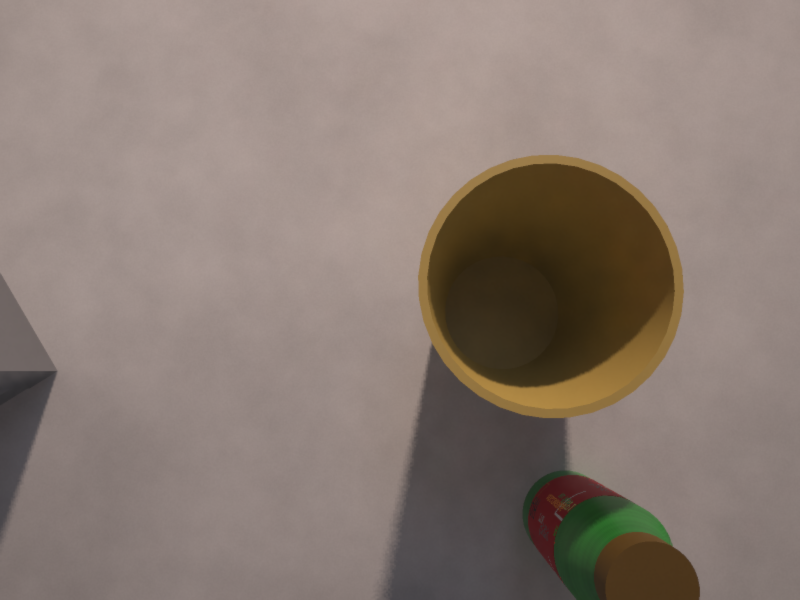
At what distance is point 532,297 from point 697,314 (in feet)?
0.273

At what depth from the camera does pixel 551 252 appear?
31.1 centimetres

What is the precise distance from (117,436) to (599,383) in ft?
0.759

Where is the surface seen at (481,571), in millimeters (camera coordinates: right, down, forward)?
(39, 130, 328)

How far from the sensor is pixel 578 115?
352mm

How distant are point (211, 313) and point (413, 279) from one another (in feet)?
0.335

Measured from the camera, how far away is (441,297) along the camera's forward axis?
30.3 centimetres

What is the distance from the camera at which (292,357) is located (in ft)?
1.112

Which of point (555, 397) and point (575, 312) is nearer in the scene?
point (555, 397)

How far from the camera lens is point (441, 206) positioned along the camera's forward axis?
1.137ft

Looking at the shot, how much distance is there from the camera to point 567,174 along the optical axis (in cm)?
23.8

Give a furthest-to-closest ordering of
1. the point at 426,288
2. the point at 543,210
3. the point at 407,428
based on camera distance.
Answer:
the point at 407,428 → the point at 543,210 → the point at 426,288

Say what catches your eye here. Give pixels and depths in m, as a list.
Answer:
- bottle (604, 542): 0.235 m

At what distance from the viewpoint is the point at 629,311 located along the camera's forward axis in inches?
10.17

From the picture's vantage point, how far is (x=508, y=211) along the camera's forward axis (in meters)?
0.275

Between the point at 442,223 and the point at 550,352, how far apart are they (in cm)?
12.2

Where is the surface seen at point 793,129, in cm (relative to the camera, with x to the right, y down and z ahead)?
(20.1, -8.7, 35.1)

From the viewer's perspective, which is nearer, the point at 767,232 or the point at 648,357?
the point at 648,357
